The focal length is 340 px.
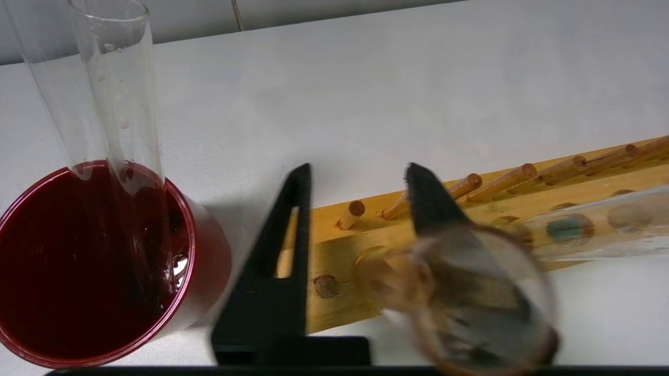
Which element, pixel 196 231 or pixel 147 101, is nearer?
pixel 196 231

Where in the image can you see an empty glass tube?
(117, 104)

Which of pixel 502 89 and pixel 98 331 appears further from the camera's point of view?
pixel 502 89

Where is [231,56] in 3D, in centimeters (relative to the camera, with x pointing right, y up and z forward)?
(-7.8, 10.2, 26.5)

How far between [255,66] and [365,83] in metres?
0.087

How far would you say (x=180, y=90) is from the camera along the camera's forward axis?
0.837 feet

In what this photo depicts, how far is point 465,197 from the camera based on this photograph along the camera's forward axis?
6.70 inches

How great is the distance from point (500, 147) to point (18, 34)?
0.356m

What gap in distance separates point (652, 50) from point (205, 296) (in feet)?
1.291

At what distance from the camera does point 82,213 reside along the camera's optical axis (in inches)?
6.24

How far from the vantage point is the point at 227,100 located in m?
0.255

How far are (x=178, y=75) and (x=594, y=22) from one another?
1.154ft

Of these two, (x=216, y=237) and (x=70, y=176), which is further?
(x=216, y=237)

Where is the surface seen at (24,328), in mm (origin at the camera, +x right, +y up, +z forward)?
(-119, -56, 130)

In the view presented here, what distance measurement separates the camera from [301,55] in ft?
0.879

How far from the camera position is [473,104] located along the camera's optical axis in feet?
0.860

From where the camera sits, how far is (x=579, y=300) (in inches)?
9.00

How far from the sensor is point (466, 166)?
0.248 meters
